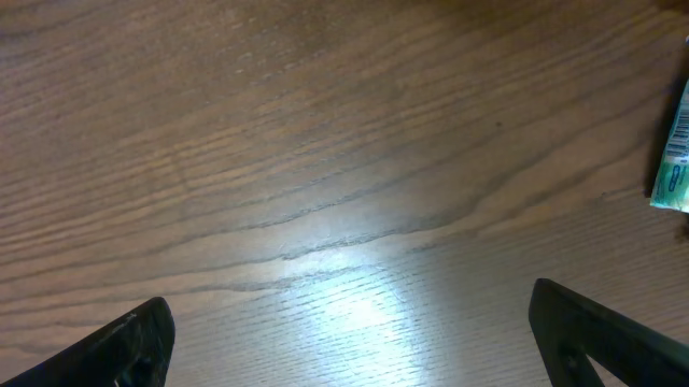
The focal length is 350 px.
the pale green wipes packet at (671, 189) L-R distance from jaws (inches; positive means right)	7
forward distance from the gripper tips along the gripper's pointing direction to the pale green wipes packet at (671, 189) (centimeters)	11
